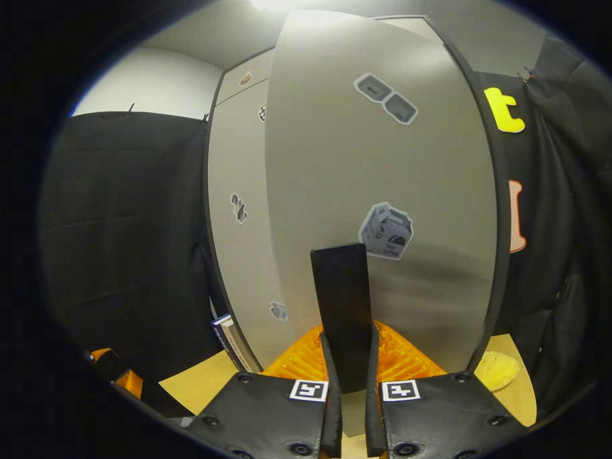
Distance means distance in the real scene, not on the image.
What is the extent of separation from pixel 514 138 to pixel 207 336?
38.67 inches

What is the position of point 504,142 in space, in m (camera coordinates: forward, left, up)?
(0.118, -0.180, 0.099)

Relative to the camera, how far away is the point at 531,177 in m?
0.11

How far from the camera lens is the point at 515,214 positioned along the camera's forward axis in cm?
12.0

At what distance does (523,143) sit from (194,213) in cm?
88.6

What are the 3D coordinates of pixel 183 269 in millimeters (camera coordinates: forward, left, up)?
(698, 475, -162)

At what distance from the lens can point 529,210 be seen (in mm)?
111

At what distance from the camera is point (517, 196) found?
0.12 m

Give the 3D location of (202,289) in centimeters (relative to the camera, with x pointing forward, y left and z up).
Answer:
(72.1, 41.0, -25.2)

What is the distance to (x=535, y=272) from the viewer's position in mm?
106

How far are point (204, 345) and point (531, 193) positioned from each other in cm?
100.0

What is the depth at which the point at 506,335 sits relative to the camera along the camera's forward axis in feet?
0.35

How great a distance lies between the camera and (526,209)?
113 millimetres

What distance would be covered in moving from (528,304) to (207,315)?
2.920ft

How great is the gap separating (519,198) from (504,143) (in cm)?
6.5

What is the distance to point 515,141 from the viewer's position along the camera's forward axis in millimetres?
110

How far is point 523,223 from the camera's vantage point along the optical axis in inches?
4.57
